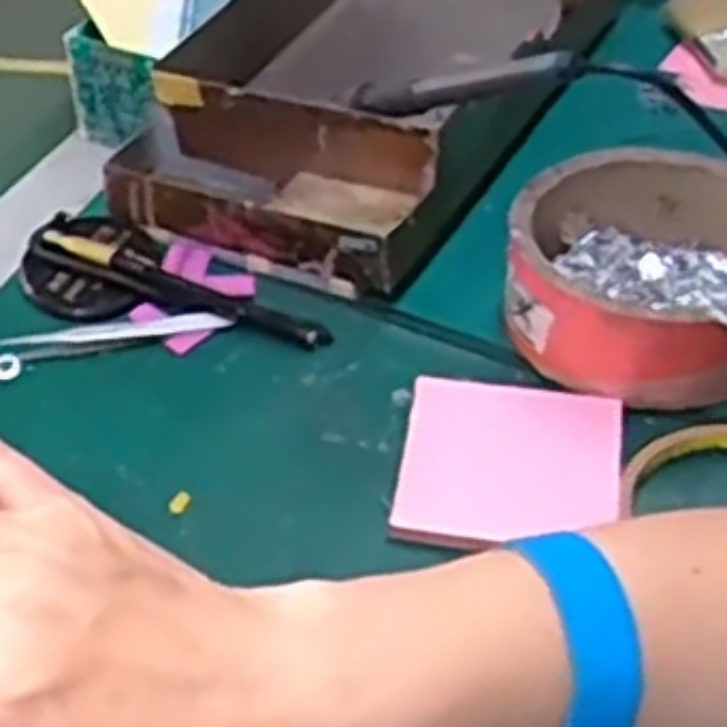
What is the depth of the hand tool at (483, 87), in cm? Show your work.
Opposite edges: (354, 107), (587, 62)
True span across the view ≈ 11.0 cm
Apparent span = √((587 − 354)² + (107 − 62)²) = 237 px
Focal length ≈ 1290 px
Depth = focal length × true span ÷ apparent span = 1290 × 11.0 ÷ 237 = 59.9 cm
